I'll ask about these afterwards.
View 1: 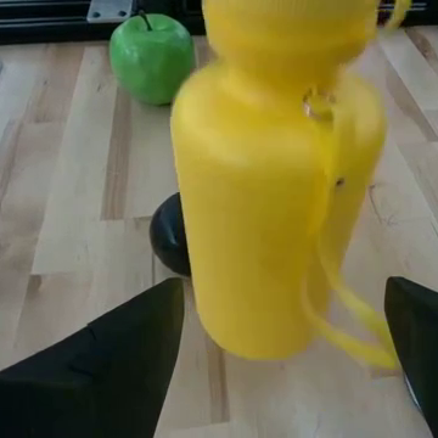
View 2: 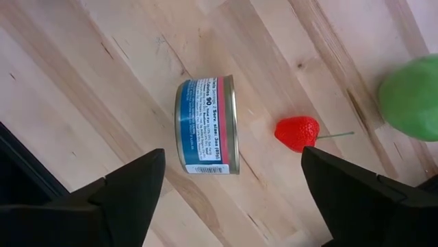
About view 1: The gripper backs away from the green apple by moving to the right.
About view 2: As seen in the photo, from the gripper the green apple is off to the right.
